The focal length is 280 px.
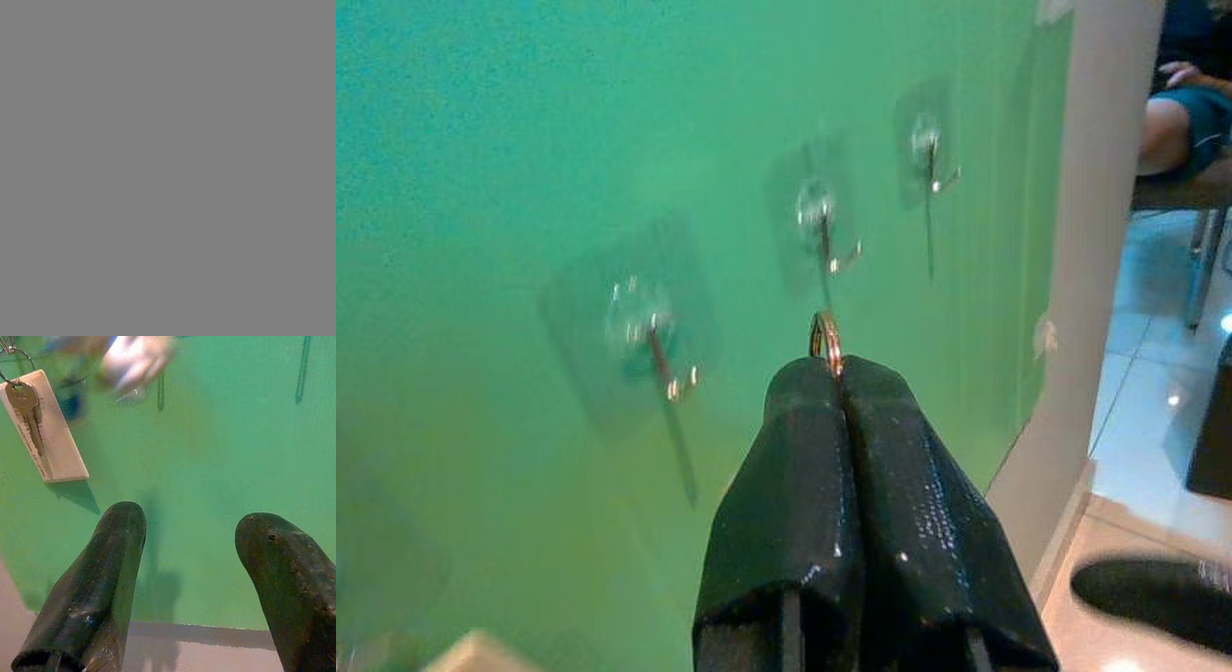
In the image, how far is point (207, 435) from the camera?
0.21 meters

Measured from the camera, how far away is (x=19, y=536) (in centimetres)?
28.9

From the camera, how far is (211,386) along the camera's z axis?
190mm

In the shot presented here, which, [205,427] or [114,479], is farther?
[114,479]

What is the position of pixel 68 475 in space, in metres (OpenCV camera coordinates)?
(-0.083, -0.024, 0.235)

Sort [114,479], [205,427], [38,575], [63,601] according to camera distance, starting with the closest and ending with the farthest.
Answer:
[63,601], [205,427], [114,479], [38,575]

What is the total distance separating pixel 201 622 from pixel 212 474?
18.4cm

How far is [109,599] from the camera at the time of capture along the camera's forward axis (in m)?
0.06

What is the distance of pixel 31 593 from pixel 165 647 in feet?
0.62

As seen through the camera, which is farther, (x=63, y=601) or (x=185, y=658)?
(x=185, y=658)

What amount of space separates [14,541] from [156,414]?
0.20 m

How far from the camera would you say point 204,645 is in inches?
14.56

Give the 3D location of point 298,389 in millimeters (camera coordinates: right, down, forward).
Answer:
(86, -76, 184)

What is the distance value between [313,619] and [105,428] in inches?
7.55

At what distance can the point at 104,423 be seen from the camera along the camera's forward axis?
21.3 cm

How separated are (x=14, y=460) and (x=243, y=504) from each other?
19.7cm

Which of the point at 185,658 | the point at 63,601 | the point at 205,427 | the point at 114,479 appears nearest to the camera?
the point at 63,601

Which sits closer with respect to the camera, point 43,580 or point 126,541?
point 126,541

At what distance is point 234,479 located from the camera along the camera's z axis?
22.3cm

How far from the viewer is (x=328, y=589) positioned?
0.200ft

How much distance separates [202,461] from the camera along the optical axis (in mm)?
219

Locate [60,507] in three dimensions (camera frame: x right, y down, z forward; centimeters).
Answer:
(-9.9, 0.3, 26.0)
